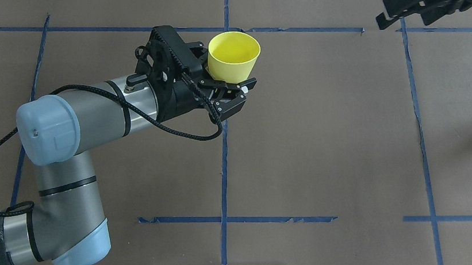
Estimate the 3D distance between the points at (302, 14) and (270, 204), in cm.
42.1
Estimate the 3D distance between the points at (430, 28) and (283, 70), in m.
0.349
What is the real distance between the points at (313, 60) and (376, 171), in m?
0.261
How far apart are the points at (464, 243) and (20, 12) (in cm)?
103.1
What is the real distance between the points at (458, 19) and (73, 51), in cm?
86.0
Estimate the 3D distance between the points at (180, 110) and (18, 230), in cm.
25.1
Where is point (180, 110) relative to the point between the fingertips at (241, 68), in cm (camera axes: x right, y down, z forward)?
-8.5, 6.0, -10.2
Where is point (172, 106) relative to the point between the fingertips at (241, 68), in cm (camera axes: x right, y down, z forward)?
-9.4, 5.3, -11.9
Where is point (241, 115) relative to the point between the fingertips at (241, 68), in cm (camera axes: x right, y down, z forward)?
0.3, 9.3, 17.4
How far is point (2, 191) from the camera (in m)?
0.766
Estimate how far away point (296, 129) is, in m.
0.820
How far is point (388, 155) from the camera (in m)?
0.799
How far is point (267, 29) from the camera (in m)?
0.898
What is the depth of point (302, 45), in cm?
88.9
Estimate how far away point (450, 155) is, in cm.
80.0
